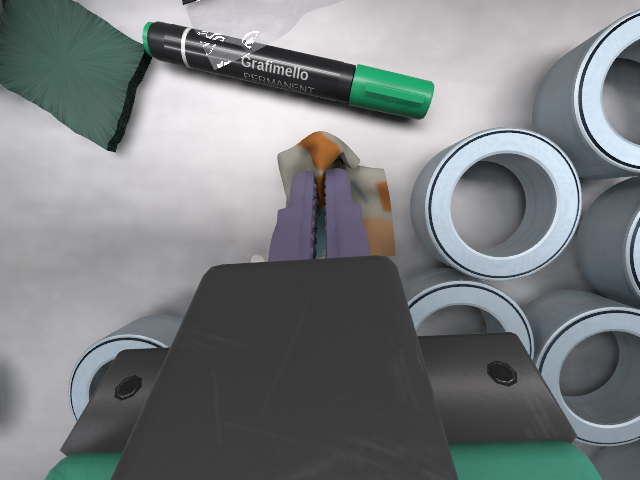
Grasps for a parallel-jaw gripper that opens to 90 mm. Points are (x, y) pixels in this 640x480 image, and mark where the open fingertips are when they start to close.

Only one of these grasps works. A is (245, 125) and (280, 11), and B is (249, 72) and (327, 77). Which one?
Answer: A

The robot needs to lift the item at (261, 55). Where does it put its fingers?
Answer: [[280, 115], [297, 34]]

